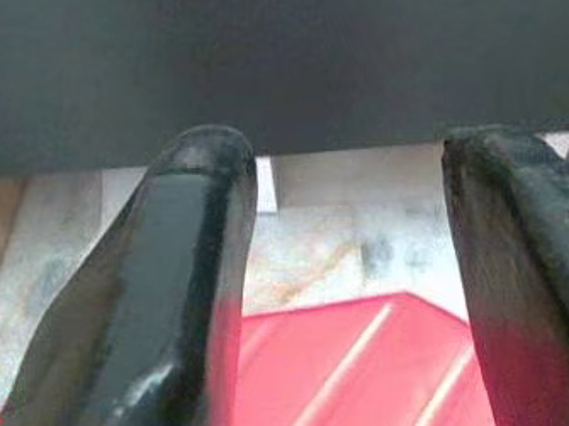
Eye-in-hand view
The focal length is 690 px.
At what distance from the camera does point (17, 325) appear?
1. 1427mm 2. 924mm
2
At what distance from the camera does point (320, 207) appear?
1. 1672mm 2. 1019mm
2
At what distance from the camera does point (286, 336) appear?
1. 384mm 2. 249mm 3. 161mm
1
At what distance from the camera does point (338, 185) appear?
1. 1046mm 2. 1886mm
1
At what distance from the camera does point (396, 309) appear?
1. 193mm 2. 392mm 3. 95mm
2
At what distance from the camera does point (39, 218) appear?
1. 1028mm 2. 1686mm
1
